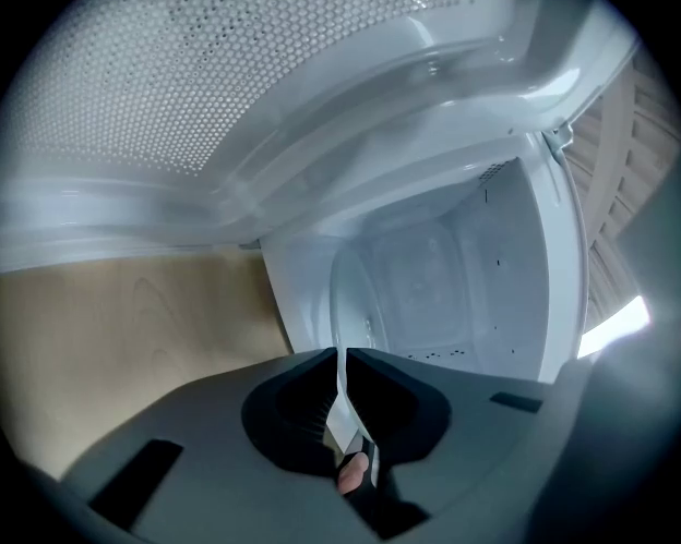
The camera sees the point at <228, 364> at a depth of 4.5in.
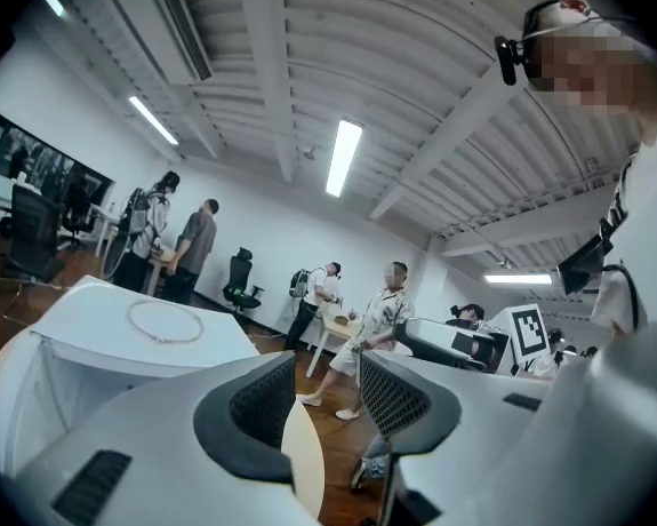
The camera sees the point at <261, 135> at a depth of 95.0in.
